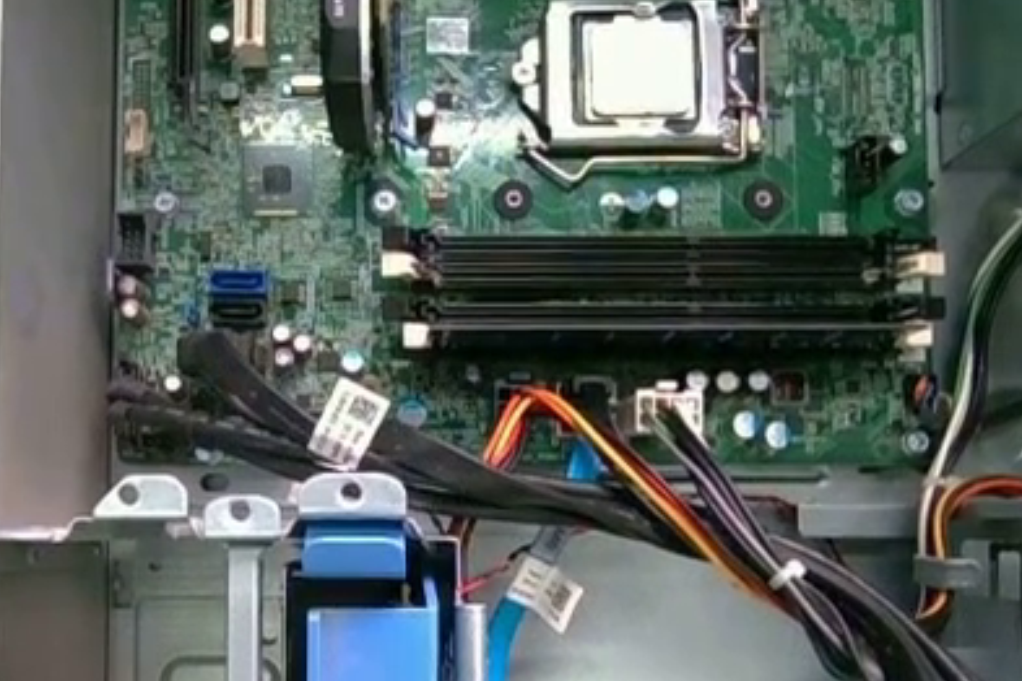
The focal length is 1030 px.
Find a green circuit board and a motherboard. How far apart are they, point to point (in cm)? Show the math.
Green circuit board: pixel (841, 11), depth ≈ 30.8 cm
Motherboard: pixel (482, 126), depth ≈ 30.9 cm
Offset across the image ≈ 11.4 cm
Depth offset = 30.9 - 30.8 = 0.1 cm
Distance = √(offset across the image² + depth offset²) = √(11.4² + 0.1²) = 11.4 cm
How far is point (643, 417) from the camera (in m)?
0.281
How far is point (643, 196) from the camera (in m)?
0.304
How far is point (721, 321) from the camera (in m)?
0.281
